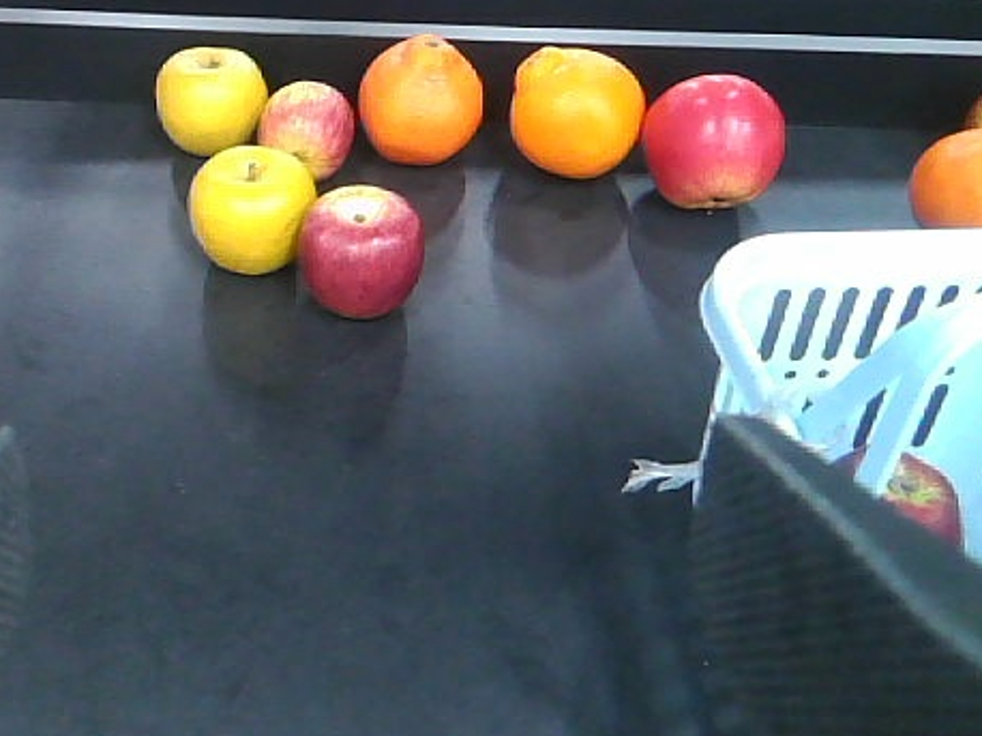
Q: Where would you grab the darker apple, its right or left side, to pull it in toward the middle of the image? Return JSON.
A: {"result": "left"}
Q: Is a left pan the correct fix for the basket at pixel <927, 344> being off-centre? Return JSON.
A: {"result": "no"}
